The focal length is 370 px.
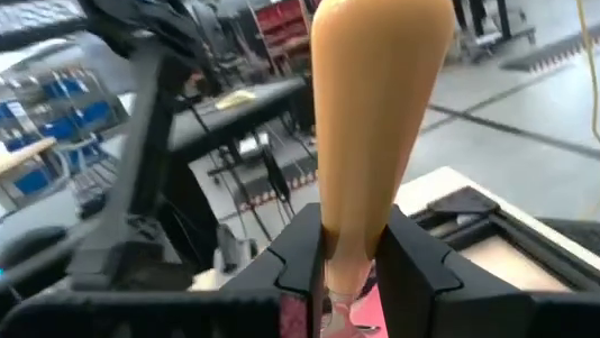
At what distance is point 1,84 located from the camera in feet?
14.724

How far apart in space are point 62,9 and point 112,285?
0.814ft

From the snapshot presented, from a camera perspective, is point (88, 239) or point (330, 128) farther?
point (88, 239)

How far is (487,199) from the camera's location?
0.415 m

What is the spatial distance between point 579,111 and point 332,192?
281.0 cm

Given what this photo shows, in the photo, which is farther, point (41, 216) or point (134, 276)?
point (41, 216)

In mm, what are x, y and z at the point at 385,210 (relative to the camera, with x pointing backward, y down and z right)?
(-81, 9, 19)

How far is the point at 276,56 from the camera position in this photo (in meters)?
4.800

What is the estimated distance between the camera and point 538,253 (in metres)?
0.329

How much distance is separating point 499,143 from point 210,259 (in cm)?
212.5

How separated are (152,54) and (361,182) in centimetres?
38.4

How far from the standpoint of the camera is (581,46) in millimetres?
3100

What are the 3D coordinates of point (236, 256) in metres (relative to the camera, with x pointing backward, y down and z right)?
(-0.506, 0.120, -0.086)

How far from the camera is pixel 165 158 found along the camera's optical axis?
0.399 m

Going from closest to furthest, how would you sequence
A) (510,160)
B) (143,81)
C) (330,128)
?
(330,128), (143,81), (510,160)

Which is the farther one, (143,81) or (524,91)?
(524,91)

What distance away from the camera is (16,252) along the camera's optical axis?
686 millimetres

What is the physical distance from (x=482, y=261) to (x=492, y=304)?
362mm

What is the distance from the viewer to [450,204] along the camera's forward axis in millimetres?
436

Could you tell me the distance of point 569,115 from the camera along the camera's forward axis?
2.232m

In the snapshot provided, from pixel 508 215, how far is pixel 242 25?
4.736 meters

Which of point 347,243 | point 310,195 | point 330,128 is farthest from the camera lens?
point 310,195

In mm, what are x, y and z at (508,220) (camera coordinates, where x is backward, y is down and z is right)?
(-379, 55, 222)
